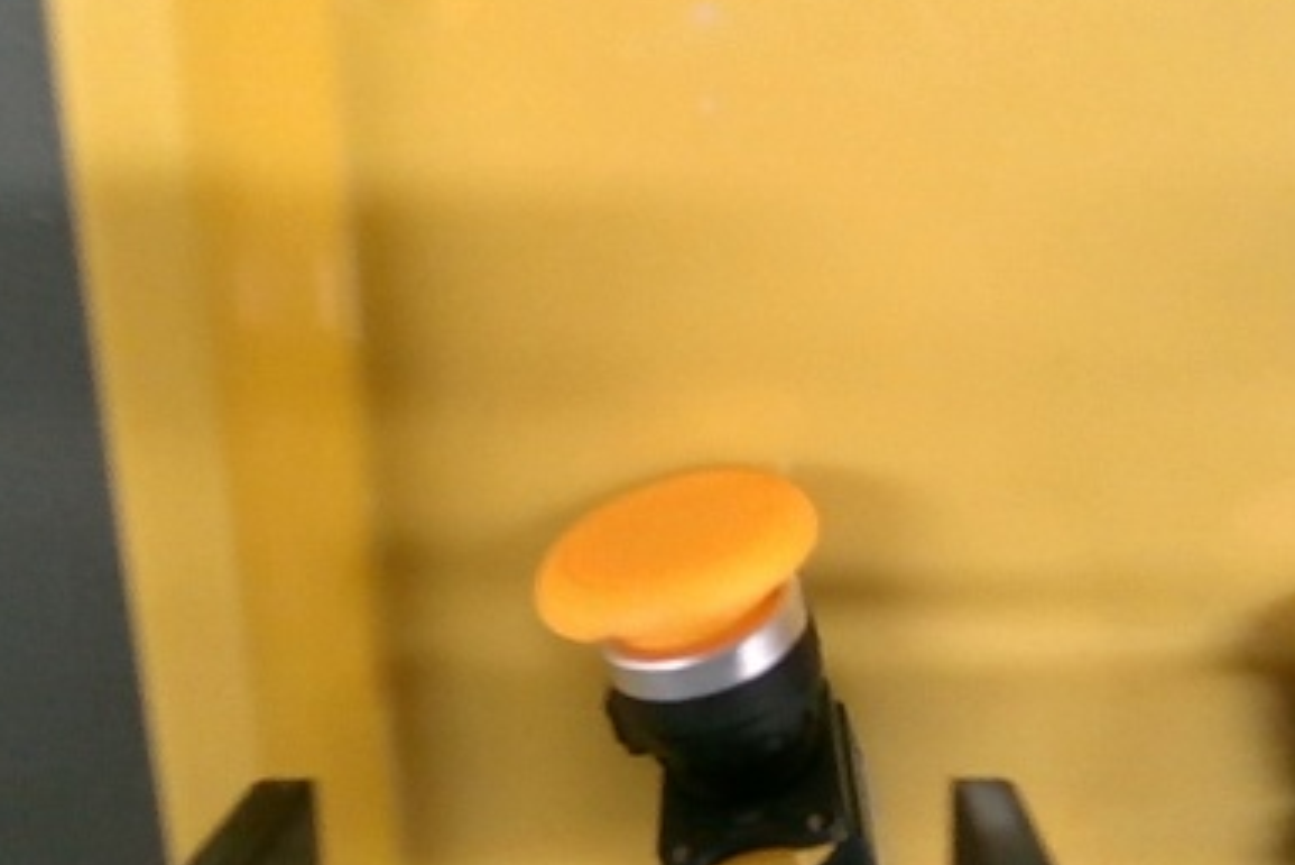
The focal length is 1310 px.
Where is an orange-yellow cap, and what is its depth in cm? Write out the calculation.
Location: (677, 563)
Edges: (536, 588), (812, 542)
Apparent size = √((812 − 536)² + (588 − 542)²) = 280 px
True size ≈ 3.7 cm
Distance from the camera = focal length × true size / apparent size = 1310 × 3.7 / 280 = 17.3 cm
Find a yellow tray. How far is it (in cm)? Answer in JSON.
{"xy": [1141, 119], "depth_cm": 17.9}
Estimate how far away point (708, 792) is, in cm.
17.6
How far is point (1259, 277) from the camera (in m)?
0.18
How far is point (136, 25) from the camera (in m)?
0.15
